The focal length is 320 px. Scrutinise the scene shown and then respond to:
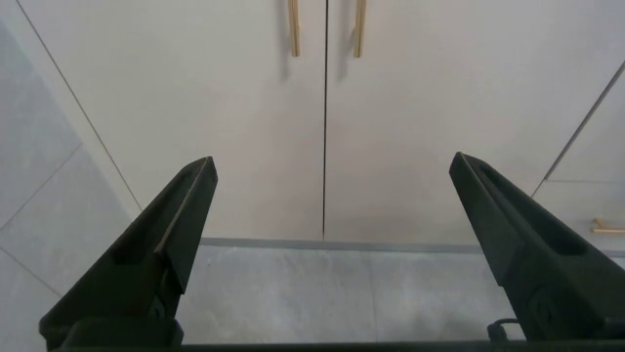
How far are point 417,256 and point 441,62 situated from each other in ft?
1.745

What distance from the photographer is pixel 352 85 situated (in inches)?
17.85

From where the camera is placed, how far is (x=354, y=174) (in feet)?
1.886

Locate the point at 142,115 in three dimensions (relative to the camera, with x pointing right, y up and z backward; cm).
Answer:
(-26.5, 10.1, -50.6)

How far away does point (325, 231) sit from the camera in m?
0.693

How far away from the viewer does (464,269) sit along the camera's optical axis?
78.6 centimetres

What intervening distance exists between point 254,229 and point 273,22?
430mm

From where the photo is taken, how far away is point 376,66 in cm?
43.2

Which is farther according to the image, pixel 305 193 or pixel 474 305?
pixel 474 305

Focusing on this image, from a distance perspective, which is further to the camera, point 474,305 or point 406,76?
point 474,305

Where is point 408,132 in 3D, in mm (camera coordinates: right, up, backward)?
(160, 75, -509)

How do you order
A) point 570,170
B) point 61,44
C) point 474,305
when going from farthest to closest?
point 474,305, point 570,170, point 61,44

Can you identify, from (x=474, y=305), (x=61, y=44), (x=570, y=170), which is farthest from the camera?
(x=474, y=305)

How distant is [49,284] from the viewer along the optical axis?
1.656ft

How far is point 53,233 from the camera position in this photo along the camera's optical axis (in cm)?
51.3

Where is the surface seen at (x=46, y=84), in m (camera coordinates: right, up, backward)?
(-0.403, 0.146, -0.487)

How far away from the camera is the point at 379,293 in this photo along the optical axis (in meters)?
0.745

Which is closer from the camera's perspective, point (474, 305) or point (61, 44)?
point (61, 44)

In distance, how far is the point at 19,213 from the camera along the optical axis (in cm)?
45.6

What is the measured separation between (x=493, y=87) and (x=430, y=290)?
497mm

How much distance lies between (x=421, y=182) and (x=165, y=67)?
46.1 centimetres

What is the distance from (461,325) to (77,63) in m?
0.862

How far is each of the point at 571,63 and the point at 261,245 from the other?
27.70 inches
